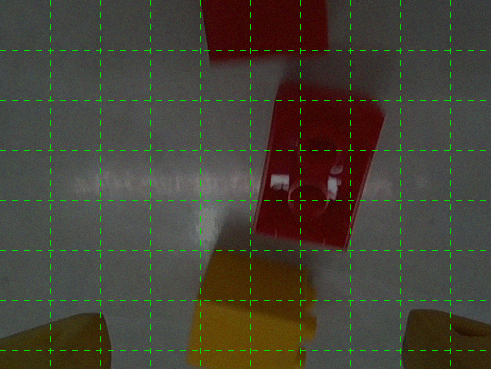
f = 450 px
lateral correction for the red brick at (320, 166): right
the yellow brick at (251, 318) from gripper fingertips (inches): 2.4
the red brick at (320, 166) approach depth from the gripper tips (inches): 2.2
